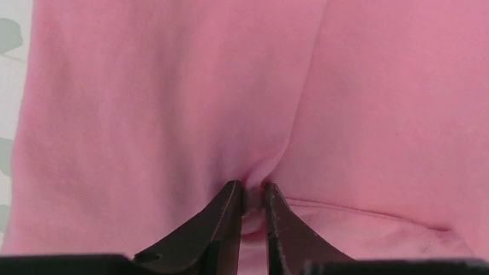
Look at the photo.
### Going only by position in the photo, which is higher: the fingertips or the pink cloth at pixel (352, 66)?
the pink cloth at pixel (352, 66)

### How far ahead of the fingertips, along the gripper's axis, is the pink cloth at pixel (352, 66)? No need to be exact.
~3 cm

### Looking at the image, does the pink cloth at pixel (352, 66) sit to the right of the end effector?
yes

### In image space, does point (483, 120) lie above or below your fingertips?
above

